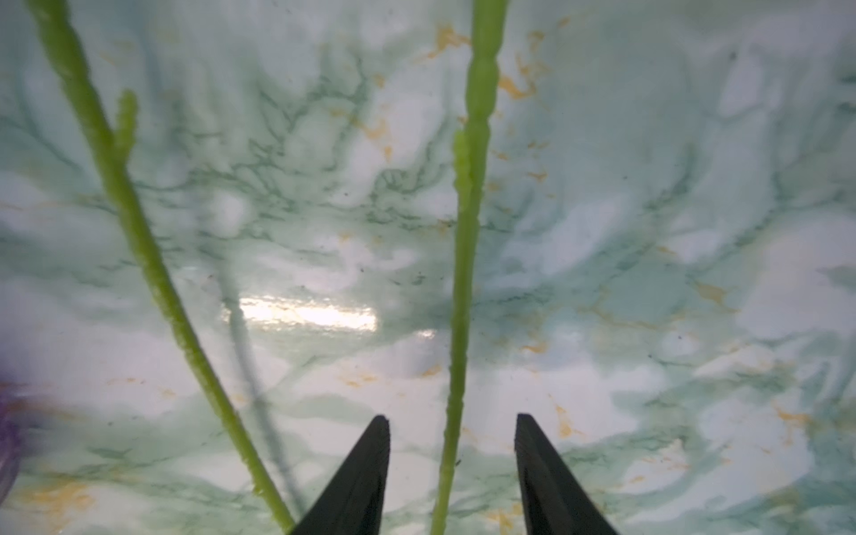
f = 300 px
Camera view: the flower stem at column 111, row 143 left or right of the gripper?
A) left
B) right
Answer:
A) left
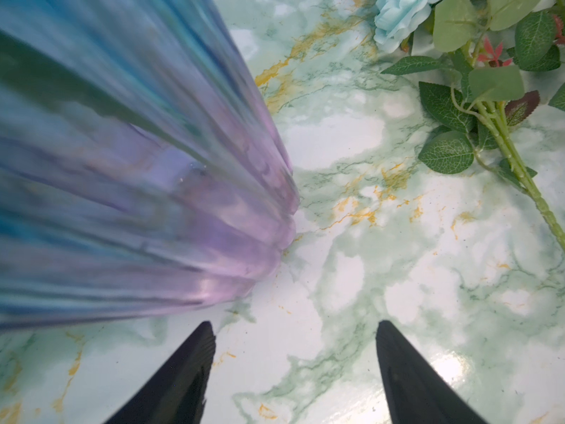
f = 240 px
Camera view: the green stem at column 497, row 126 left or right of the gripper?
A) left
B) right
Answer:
B) right
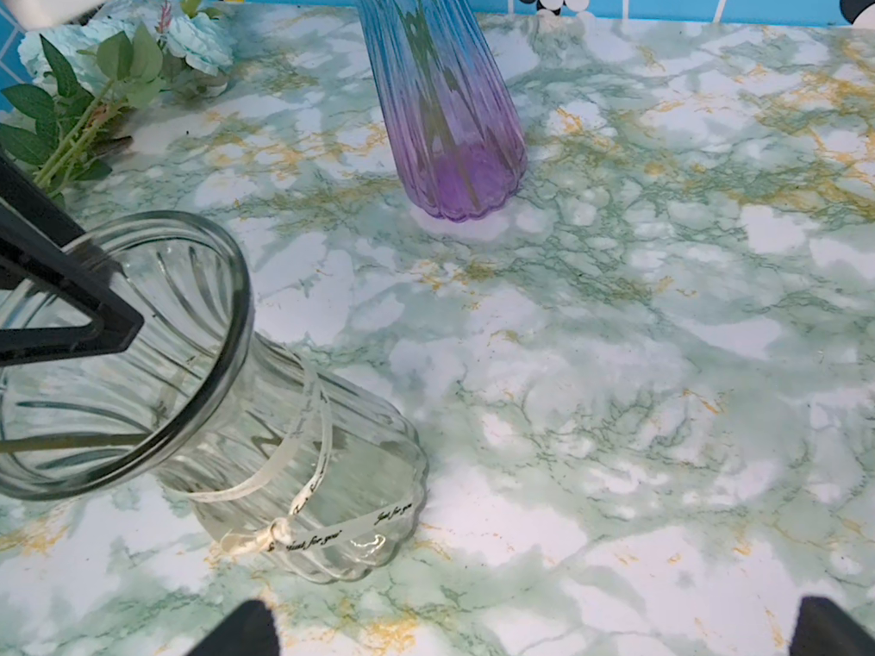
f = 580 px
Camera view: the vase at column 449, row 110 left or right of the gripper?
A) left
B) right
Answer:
A) left
